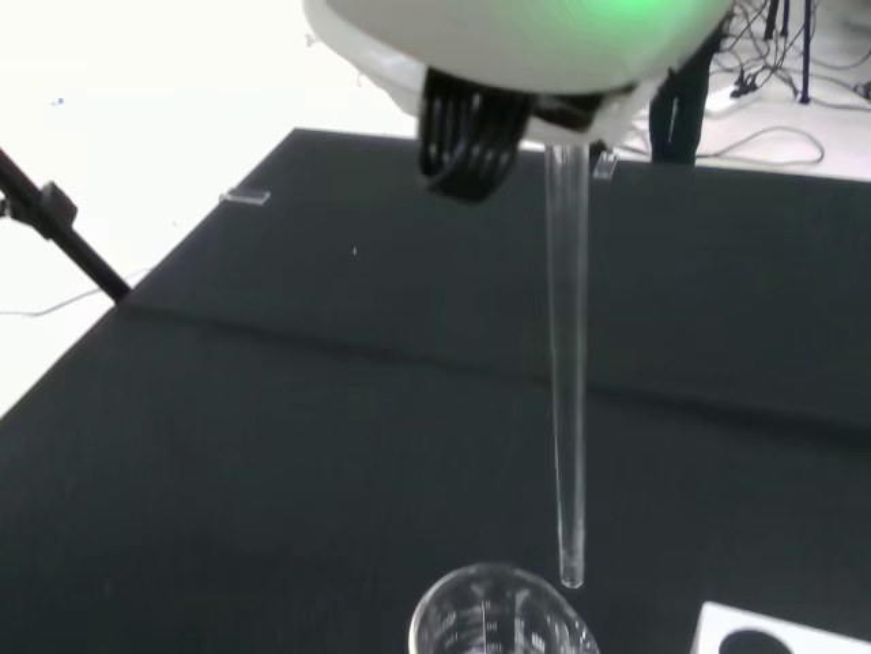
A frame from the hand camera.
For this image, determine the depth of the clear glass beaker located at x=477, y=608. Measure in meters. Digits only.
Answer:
0.37
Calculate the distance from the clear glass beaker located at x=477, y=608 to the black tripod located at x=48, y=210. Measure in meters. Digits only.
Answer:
0.49
